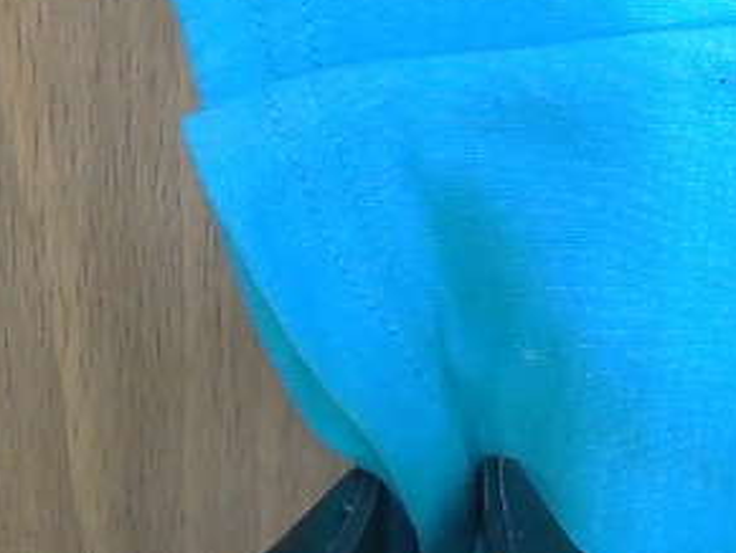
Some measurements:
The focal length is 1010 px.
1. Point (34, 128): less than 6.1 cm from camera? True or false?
False
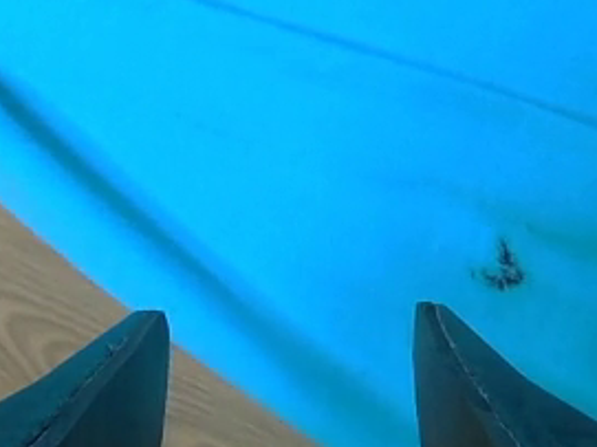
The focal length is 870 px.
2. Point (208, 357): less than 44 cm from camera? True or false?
True
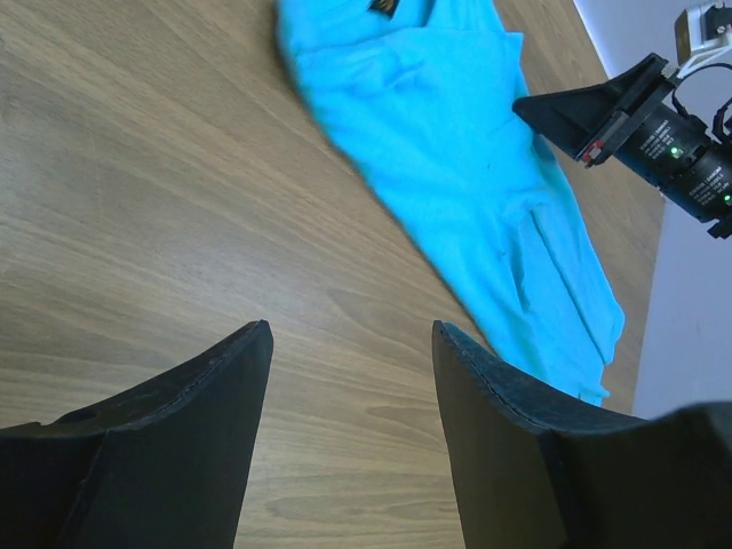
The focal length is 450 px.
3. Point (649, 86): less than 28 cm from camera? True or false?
False
